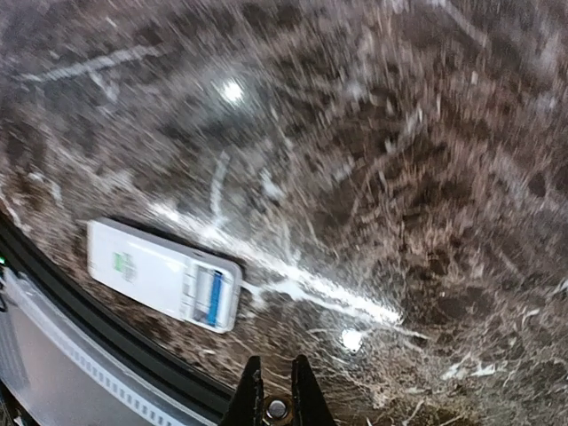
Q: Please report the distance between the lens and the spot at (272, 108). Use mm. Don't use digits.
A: One hundred eighty-five millimetres
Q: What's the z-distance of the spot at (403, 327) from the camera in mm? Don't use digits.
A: One hundred eighty-one millimetres
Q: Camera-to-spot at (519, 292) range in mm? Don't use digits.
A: One hundred fifty-four millimetres
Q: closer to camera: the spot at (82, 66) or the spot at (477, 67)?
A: The spot at (477, 67)
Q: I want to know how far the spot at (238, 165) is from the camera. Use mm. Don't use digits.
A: One hundred ninety-seven millimetres
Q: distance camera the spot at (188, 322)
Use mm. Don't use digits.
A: Two hundred twenty-nine millimetres
